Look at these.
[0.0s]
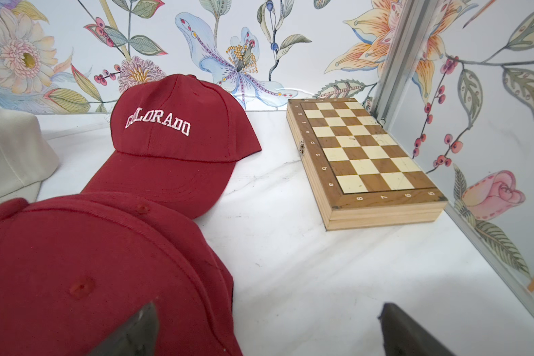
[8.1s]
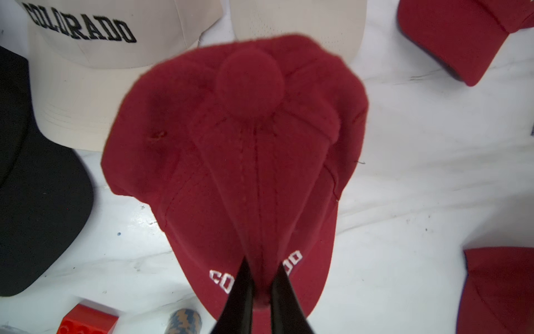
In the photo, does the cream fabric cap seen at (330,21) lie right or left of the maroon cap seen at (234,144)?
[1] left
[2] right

[2]

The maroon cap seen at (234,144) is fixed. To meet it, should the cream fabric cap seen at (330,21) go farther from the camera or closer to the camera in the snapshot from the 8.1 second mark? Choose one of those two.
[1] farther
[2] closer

[2]

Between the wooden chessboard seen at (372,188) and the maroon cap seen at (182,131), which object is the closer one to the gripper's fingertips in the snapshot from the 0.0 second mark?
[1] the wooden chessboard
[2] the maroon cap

[1]

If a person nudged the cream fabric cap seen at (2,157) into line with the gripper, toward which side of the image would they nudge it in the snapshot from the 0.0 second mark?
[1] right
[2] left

[1]

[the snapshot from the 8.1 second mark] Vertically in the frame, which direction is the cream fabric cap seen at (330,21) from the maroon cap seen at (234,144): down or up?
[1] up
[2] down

[1]

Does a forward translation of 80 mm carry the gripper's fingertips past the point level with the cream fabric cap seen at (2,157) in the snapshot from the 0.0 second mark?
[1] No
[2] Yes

[1]

